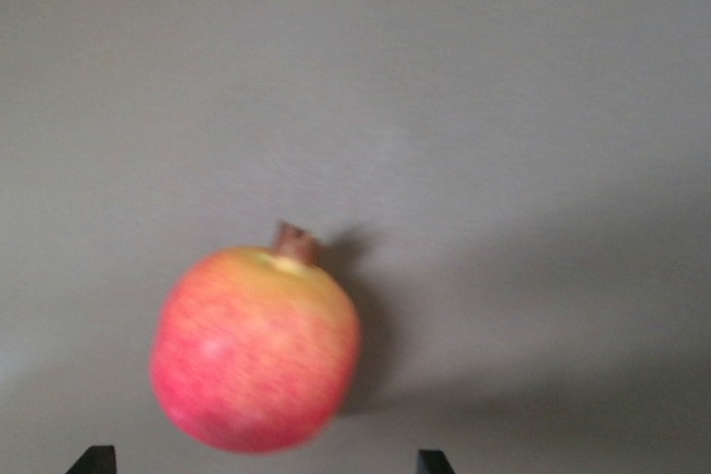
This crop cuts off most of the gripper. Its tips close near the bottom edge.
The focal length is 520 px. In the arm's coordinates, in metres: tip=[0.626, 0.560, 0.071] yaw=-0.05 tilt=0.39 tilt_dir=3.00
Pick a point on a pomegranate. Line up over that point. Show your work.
Pomegranate: pixel (255, 352)
Going straight down, the gripper lands at: (293, 439)
Gap right in the image ≈ -0.009 m
Gap up in the image ≈ 0.033 m
Image right, in the arm's axes = (cos(yaw), sin(yaw)) = (cos(-0.05), sin(-0.05)) = (0.999, -0.050)
Image up, in the arm's axes = (-sin(yaw), cos(yaw)) = (0.050, 0.999)
Move = gap right · image right + gap up · image up = -0.009 · (0.999, -0.050) + 0.033 · (0.050, 0.999) = (-0.007, 0.033) m
New position = tip + move = (0.626, 0.560) + (-0.007, 0.033) = (0.619, 0.593) m
Length of the move = √((-0.007)² + 0.033²) = 0.034 m
Already lined up (within 0.02 m)? 0.034 ≥ 0.02, so no
